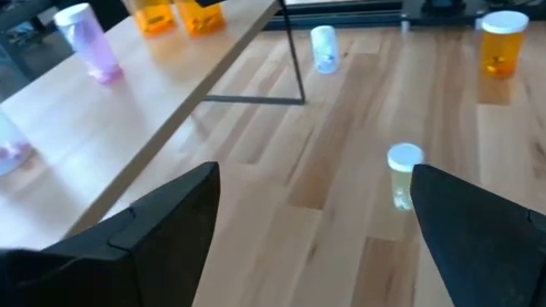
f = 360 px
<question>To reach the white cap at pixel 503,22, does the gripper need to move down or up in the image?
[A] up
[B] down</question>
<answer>A</answer>
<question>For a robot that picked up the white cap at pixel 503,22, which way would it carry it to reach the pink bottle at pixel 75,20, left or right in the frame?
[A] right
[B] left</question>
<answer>B</answer>
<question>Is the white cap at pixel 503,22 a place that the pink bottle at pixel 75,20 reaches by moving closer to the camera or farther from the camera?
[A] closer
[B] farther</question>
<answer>B</answer>
